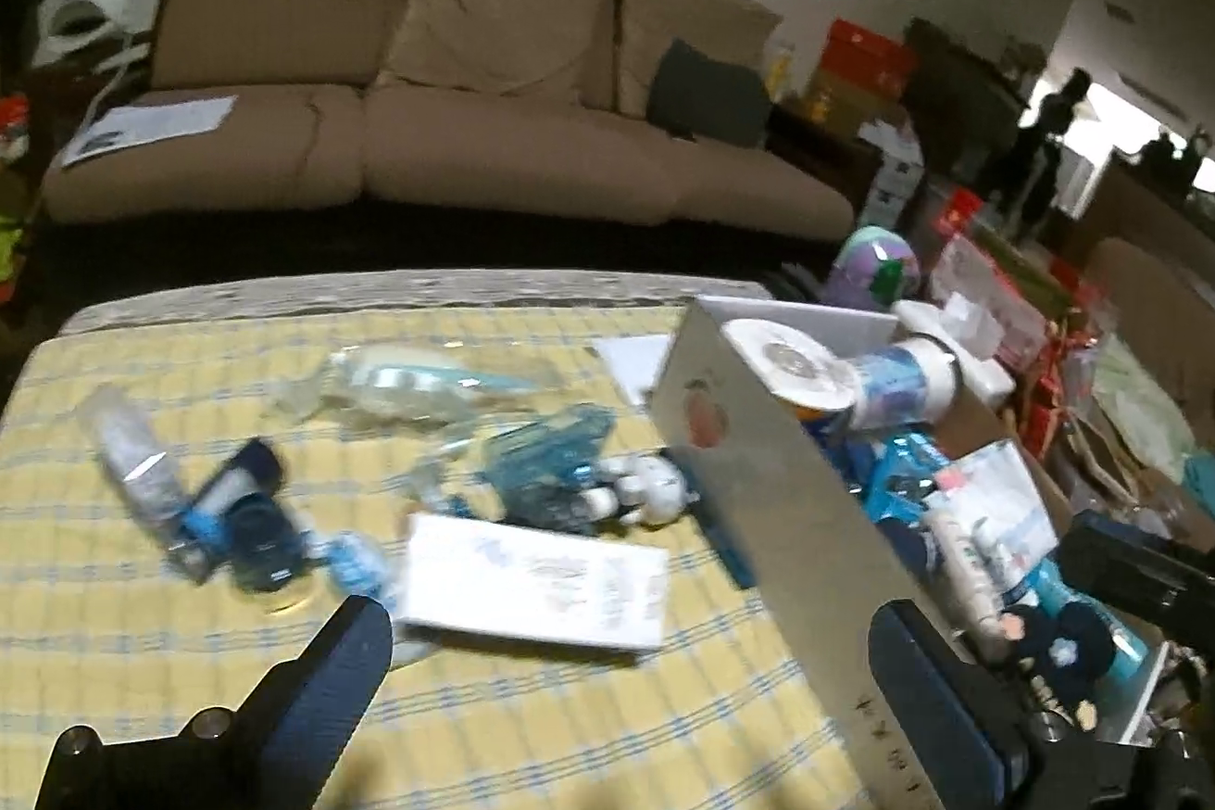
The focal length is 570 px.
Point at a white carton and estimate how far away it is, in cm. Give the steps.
Location: (537, 588)
Edge pixels: (524, 641), (540, 531)
Size in the image = √((540 - 524)² + (641 - 531)²) = 111 px
Physical size ≈ 5.4 cm
Distance = focal length · physical size / size in the image = 570 · 5.4 / 111 = 27.7 cm
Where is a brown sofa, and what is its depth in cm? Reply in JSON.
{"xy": [449, 111], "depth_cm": 96.0}
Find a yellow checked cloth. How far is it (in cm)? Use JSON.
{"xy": [542, 769], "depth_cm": 23.5}
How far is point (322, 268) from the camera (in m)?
0.857
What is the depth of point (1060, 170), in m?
2.279
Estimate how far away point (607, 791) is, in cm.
23.6
